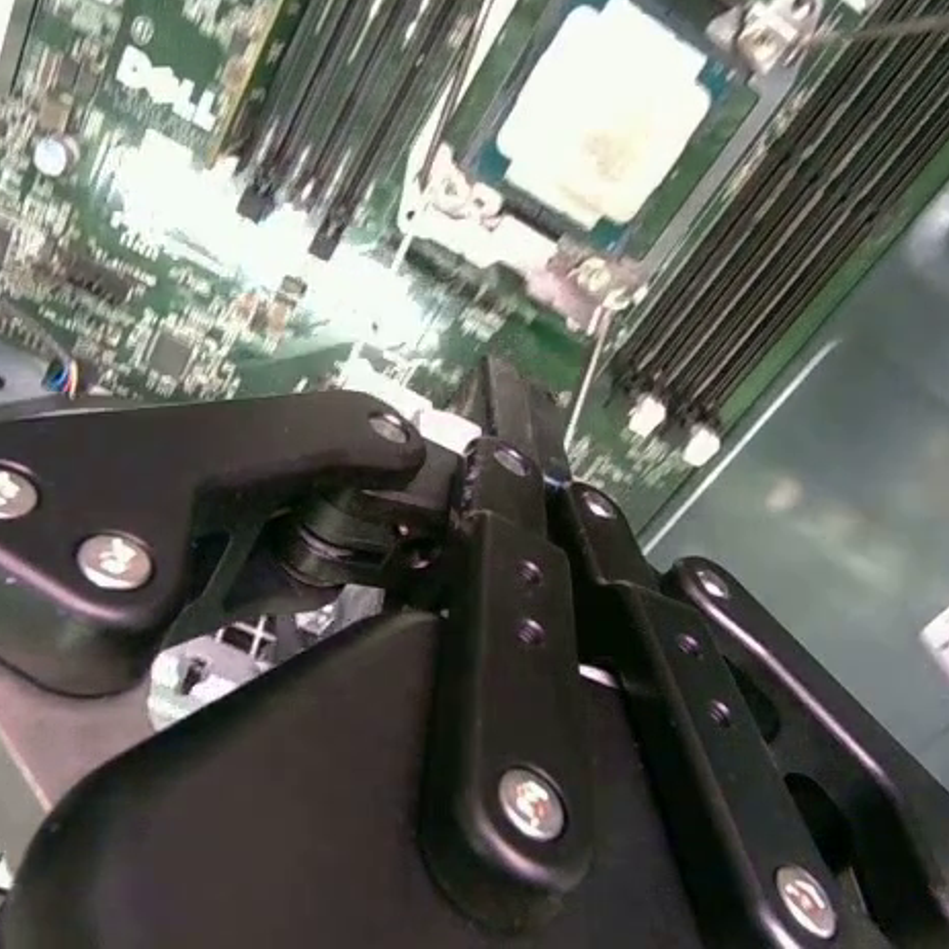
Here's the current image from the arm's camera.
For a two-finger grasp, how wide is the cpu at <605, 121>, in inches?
About 1.7 inches.

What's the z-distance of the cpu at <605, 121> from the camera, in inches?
About 8.2 inches.

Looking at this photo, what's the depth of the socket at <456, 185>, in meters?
About 0.219 meters.

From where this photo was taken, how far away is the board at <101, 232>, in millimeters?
About 232 millimeters.

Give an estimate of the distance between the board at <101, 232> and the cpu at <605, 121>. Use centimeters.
About 14.4 centimeters.

